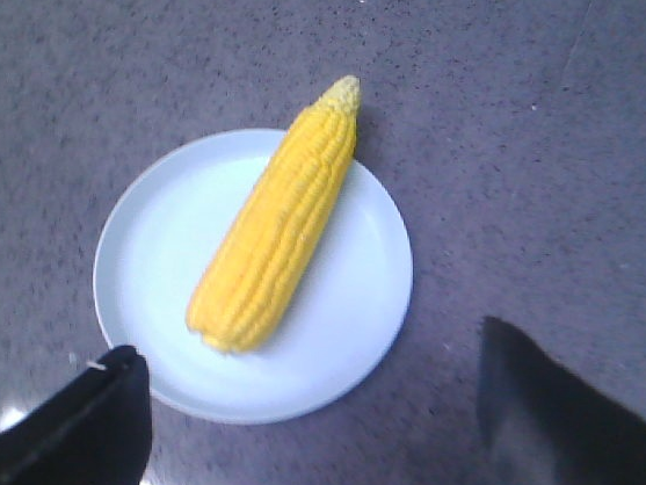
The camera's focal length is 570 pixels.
Question: Guess how far point <248, 313> is from the lens. (in mm) Reply in plain English.
Answer: The range from the camera to point <248, 313> is 289 millimetres.

Question: Would you say point <201, 29> lies more than 300 millimetres from where the camera is? Reply YES or NO.
Answer: YES

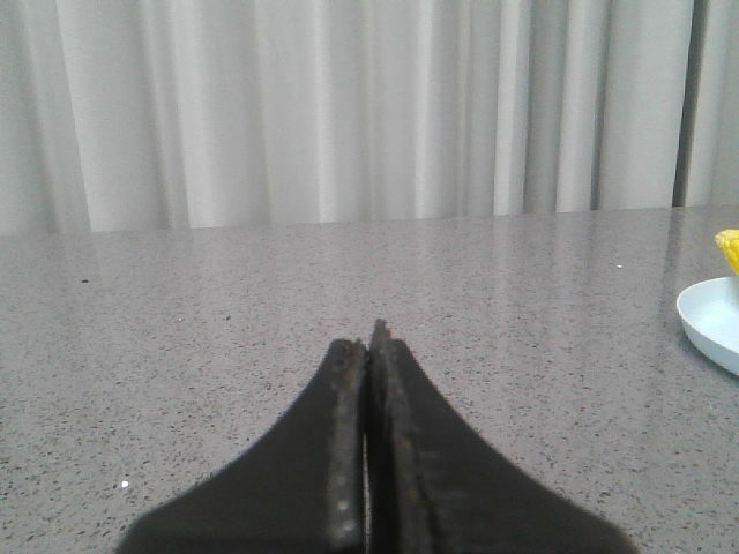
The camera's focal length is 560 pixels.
Question: Guess how far point <142, 132> is from the lens. (in mm) Reply in plain English.
Answer: The range from the camera to point <142, 132> is 735 millimetres.

Question: Would you say point <555, 203> lies more than 2000 millimetres from where the camera is? Reply YES or NO.
Answer: NO

